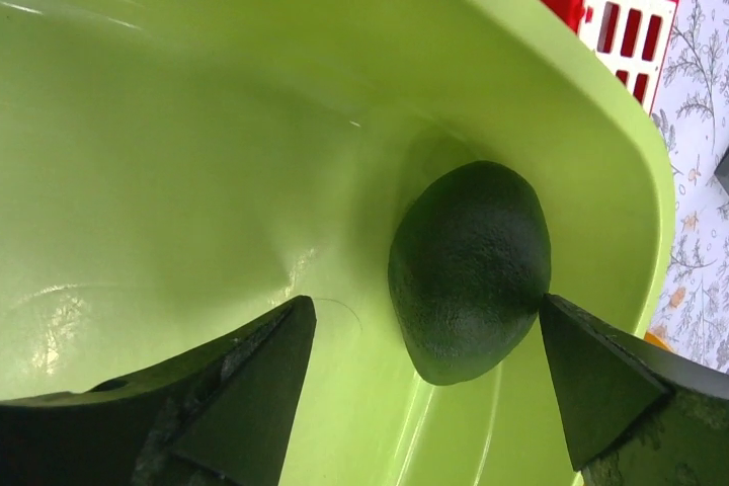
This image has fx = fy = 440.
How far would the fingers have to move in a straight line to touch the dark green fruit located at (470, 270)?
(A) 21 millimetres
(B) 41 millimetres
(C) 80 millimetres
(A) 21 millimetres
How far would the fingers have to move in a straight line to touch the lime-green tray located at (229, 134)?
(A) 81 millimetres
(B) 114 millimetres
(A) 81 millimetres
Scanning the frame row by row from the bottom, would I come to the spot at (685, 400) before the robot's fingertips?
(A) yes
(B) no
(A) yes
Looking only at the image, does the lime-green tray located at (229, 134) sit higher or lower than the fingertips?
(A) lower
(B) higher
(B) higher
